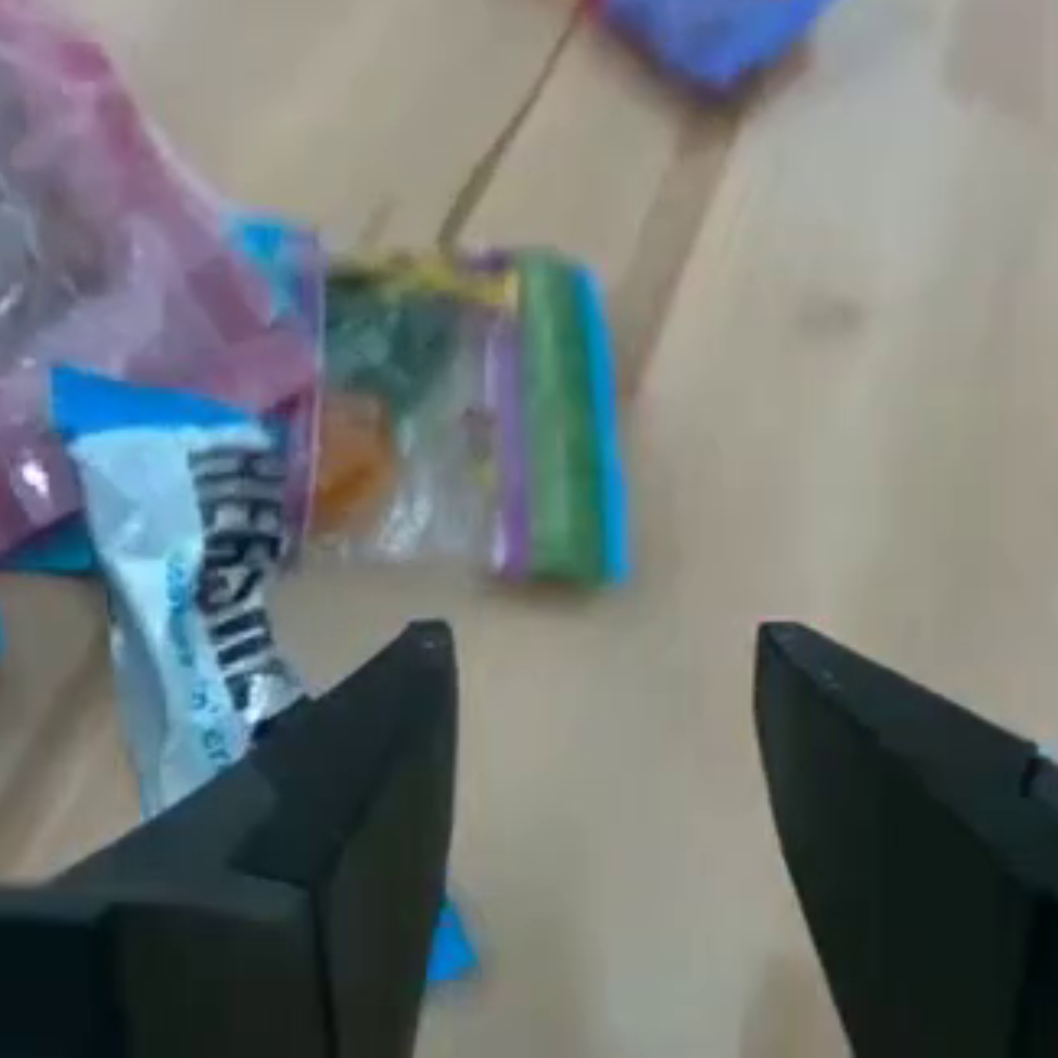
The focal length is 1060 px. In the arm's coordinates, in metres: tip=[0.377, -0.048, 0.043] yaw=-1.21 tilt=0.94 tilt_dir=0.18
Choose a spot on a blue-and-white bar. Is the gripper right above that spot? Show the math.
Blue-and-white bar: at (206, 620)
Spot straight below the gripper: (506, 799)
Error right in the picture ≈ -0.043 m
Error up in the picture ≈ 0.014 m
Picture right, in the arm's axes = (cos(yaw), sin(yaw)) = (cos(-1.21), sin(-1.21)) = (0.353, -0.936)
Picture up, in the arm's axes = (-sin(yaw), cos(yaw)) = (0.936, 0.353)
Move = error right · picture right + error up · picture up = -0.043 · (0.353, -0.936) + 0.014 · (0.936, 0.353) = (-0.002, 0.045) m
New position = tip + move = (0.377, -0.048) + (-0.002, 0.045) = (0.375, -0.003) m
Length of the move = √((-0.002)² + 0.045²) = 0.045 m
Lined up (within 0.02 m)? 0.045 ≥ 0.02, so no
